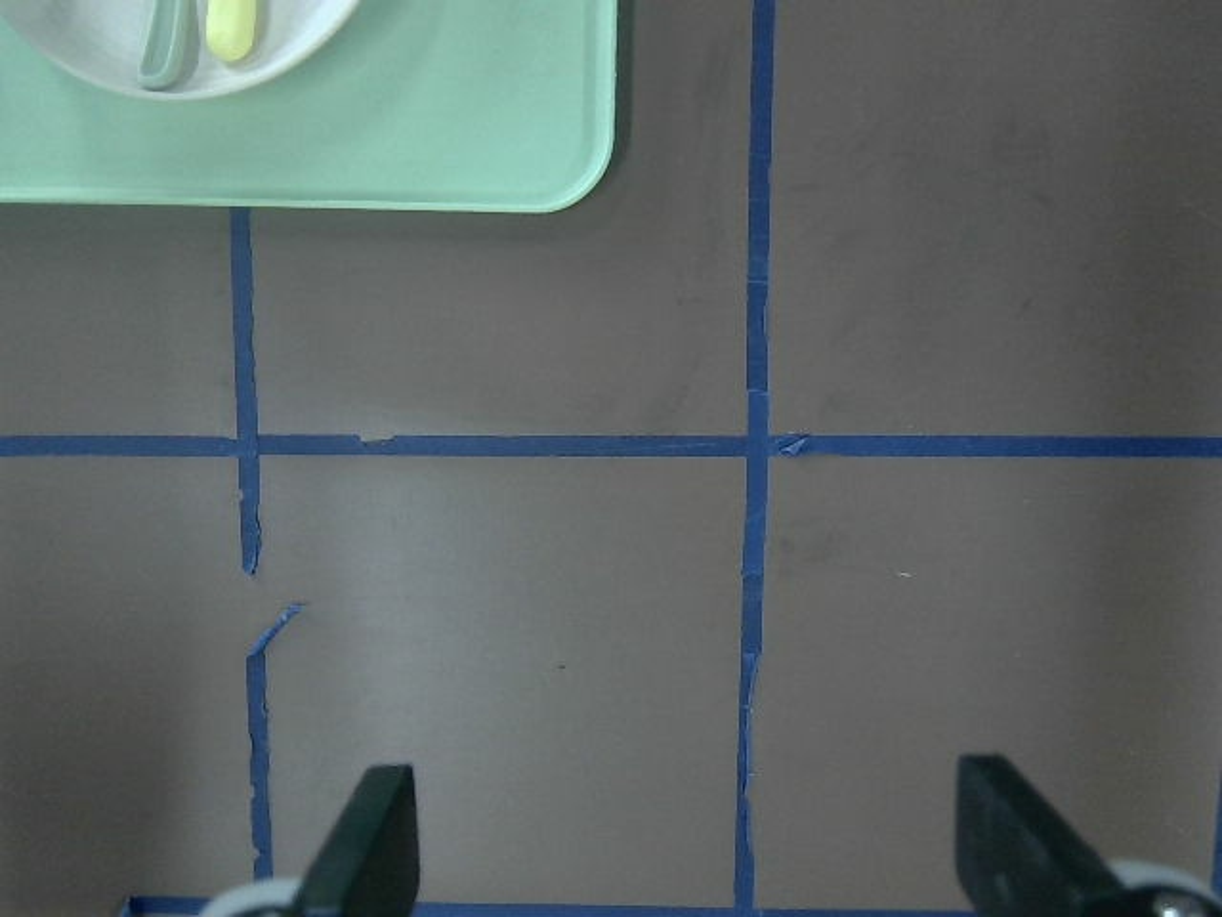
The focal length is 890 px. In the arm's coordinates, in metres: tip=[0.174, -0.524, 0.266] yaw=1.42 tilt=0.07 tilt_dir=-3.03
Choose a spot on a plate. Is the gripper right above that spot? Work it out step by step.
Plate: at (90, 37)
Going straight down, the gripper lands at: (655, 559)
Offset right in the picture ≈ -0.252 m
Offset up in the picture ≈ 0.248 m
Picture right, in the arm's axes = (cos(yaw), sin(yaw)) = (cos(1.42), sin(1.42)) = (0.150, 0.989)
Picture up, in the arm's axes = (-sin(yaw), cos(yaw)) = (-0.989, 0.150)
Move = offset right · picture right + offset up · picture up = -0.252 · (0.150, 0.989) + 0.248 · (-0.989, 0.150) = (-0.283, -0.212) m
Target = tip + move = (0.174, -0.524) + (-0.283, -0.212) = (-0.109, -0.736) m
Distance to move = √((-0.283)² + (-0.212)²) = 0.354 m
Lined up (within 0.02 m)? 0.354 ≥ 0.02, so no
